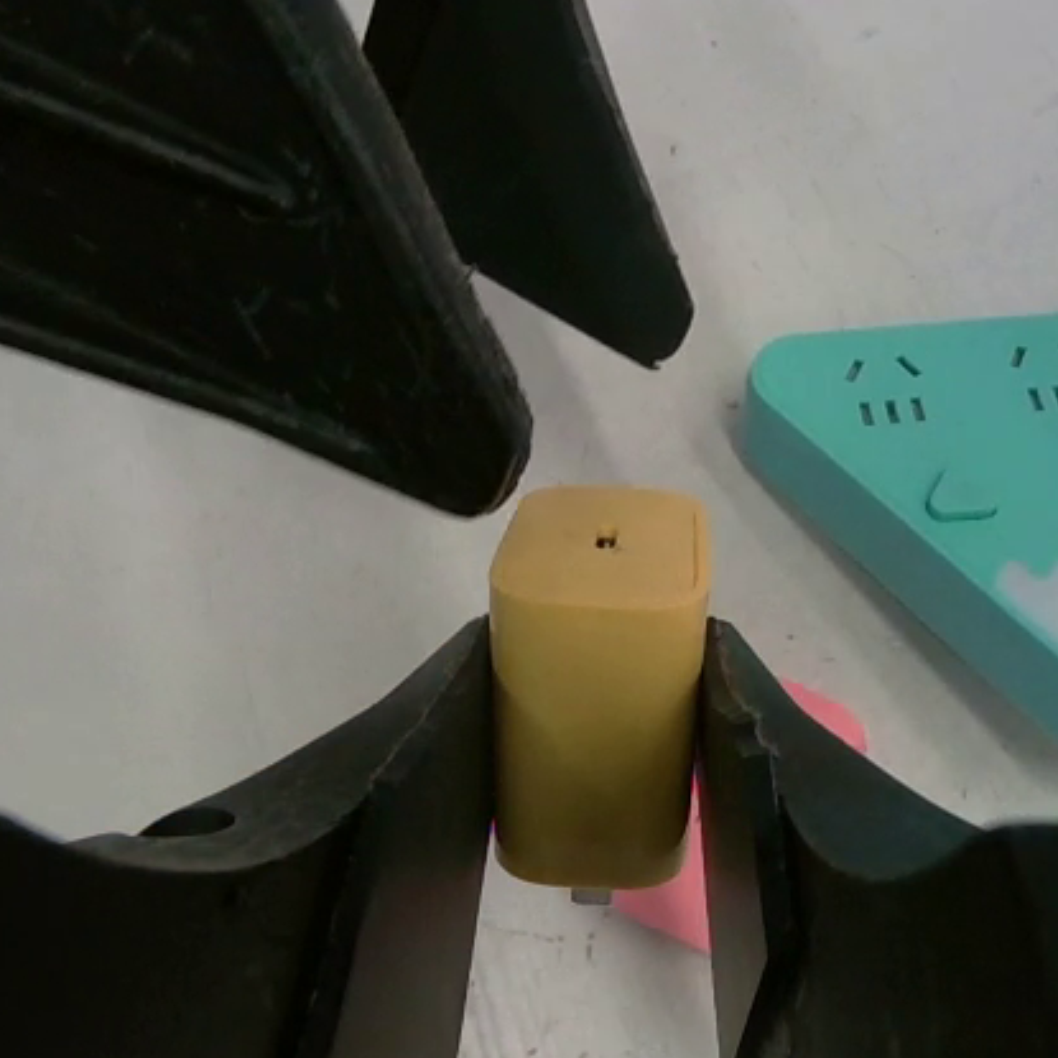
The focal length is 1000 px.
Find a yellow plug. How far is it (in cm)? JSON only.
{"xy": [597, 564], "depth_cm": 12.5}
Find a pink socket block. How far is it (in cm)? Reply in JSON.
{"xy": [671, 908], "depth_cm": 22.3}
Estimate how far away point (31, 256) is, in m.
0.10
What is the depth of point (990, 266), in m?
0.30
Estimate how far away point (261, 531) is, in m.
0.28
